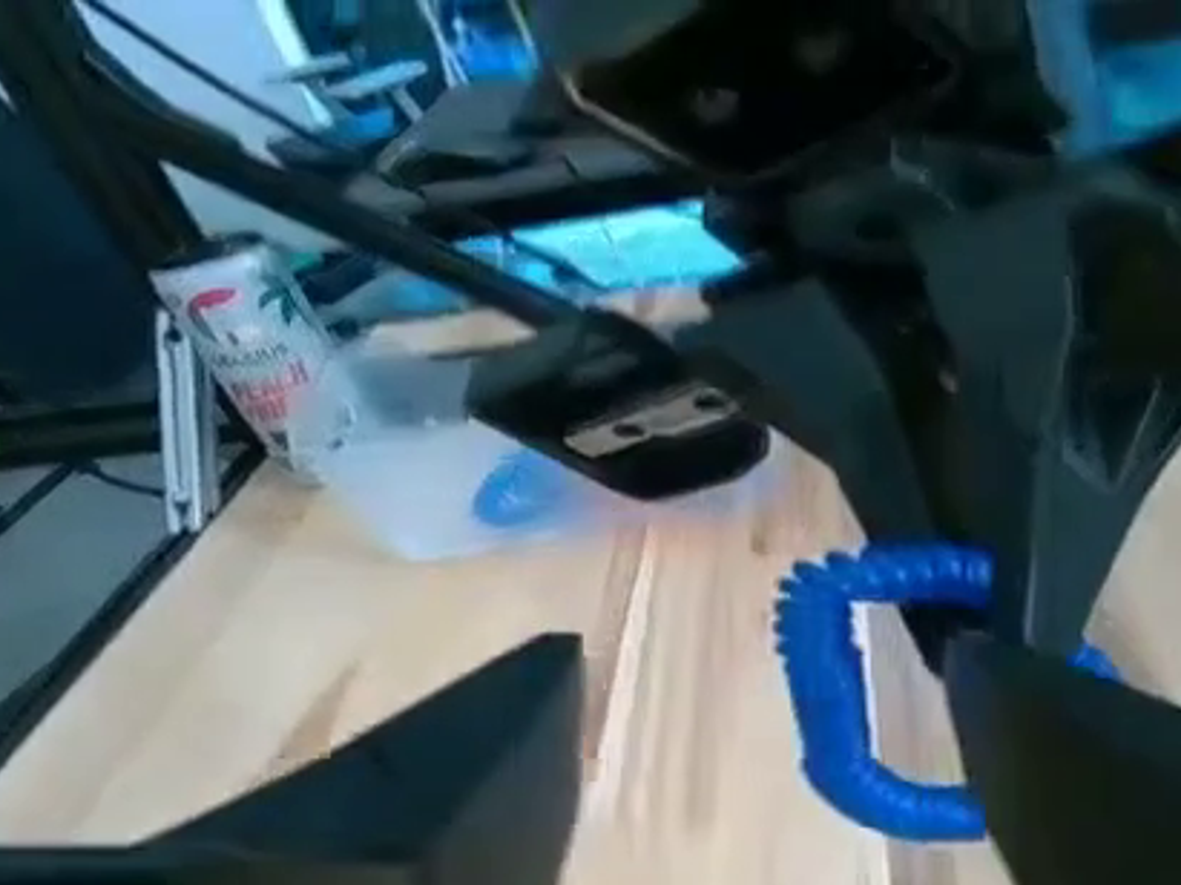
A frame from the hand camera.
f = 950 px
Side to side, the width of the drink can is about 6.4 cm.
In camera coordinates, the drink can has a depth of 49.7 cm.
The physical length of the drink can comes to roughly 9.9 cm.
